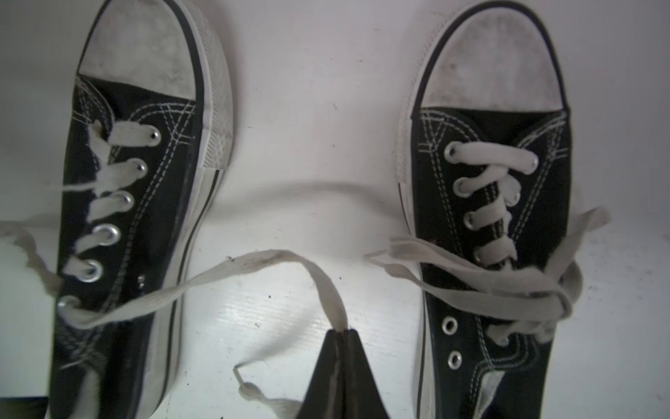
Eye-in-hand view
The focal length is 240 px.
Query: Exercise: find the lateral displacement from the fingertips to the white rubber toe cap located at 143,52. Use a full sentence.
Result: The off-center distance of the white rubber toe cap located at 143,52 from the gripper centerline is 9.5 cm left.
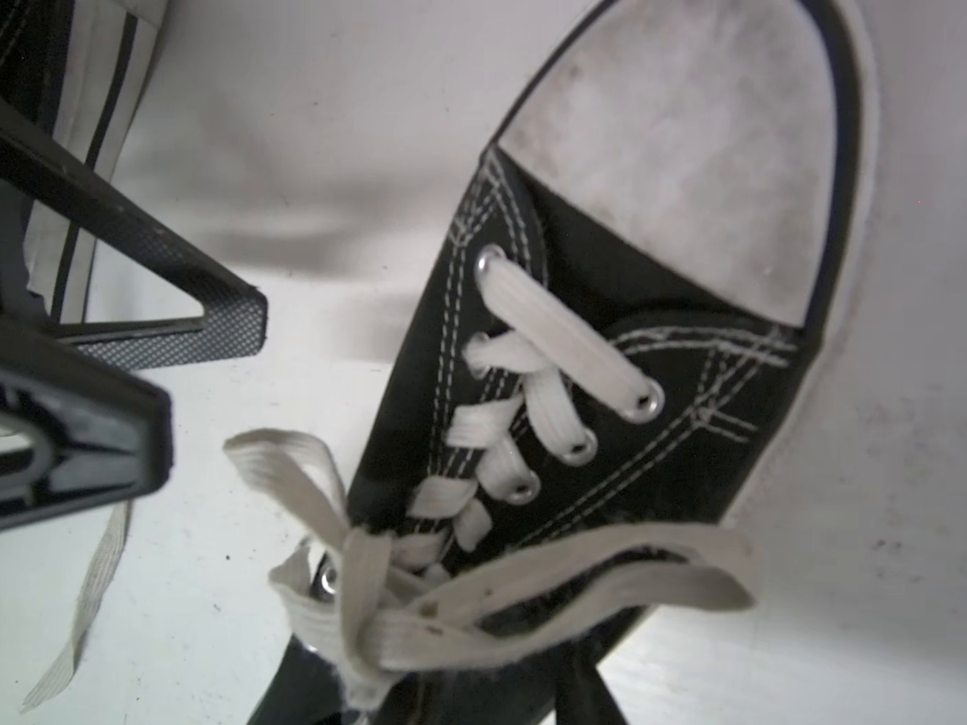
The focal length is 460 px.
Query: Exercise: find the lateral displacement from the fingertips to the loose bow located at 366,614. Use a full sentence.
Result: The off-center distance of the loose bow located at 366,614 from the gripper centerline is 2.1 cm left.
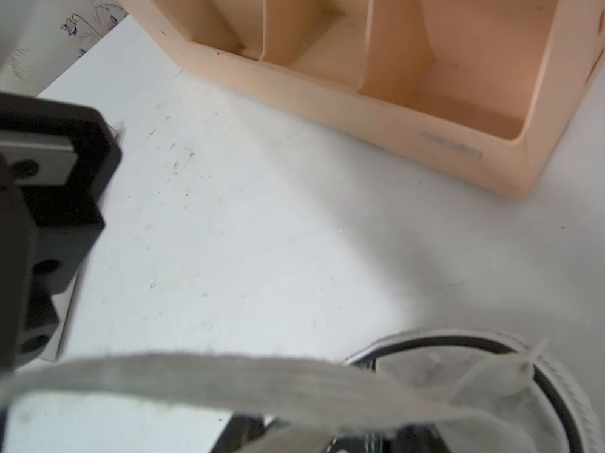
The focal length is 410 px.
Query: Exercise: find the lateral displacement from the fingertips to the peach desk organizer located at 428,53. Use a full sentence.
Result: The off-center distance of the peach desk organizer located at 428,53 from the gripper centerline is 6.0 cm right.
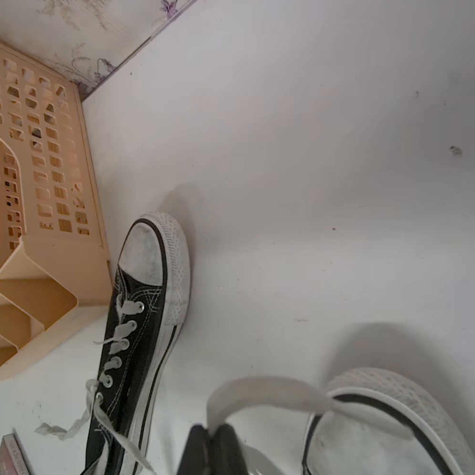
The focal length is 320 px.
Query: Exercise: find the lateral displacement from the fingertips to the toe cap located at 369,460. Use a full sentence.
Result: The off-center distance of the toe cap located at 369,460 from the gripper centerline is 7.8 cm right.
